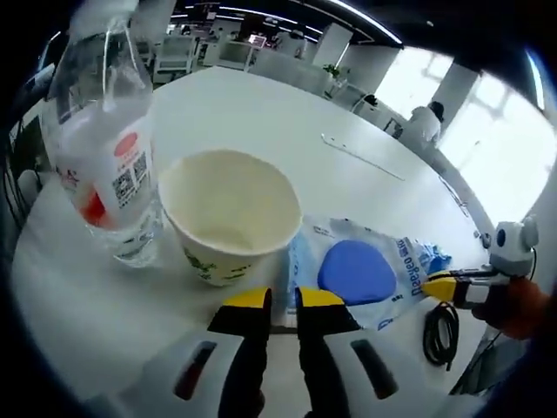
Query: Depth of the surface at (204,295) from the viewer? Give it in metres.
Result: 0.119 metres
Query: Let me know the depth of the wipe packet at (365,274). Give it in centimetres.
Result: 17.3 centimetres
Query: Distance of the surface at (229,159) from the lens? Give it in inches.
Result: 4.1 inches
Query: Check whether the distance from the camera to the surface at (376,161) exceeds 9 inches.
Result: yes
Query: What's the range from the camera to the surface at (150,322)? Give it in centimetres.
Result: 8.6 centimetres
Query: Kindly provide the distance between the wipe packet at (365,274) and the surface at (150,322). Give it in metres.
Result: 0.202 metres
